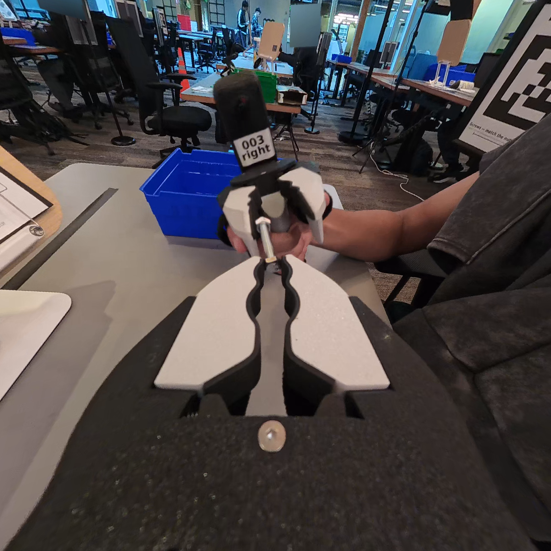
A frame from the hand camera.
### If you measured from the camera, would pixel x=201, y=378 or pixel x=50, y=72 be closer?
Pixel x=201, y=378.

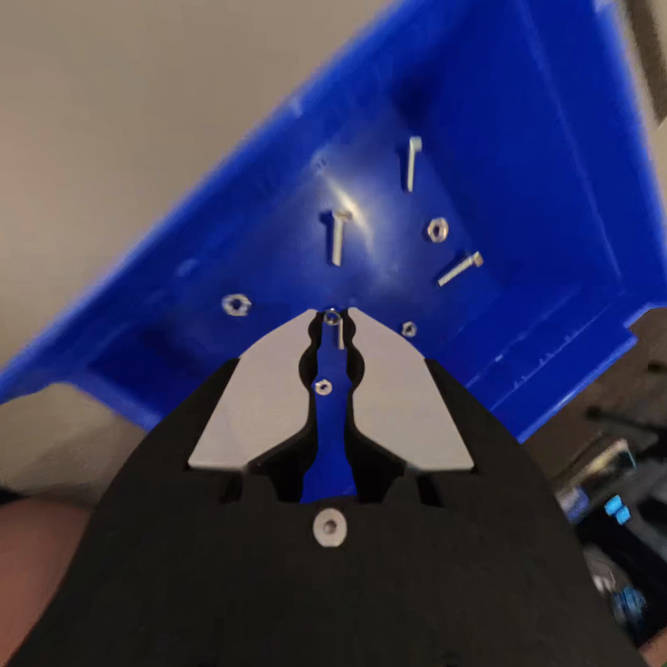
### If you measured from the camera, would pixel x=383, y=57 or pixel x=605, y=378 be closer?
Pixel x=383, y=57.

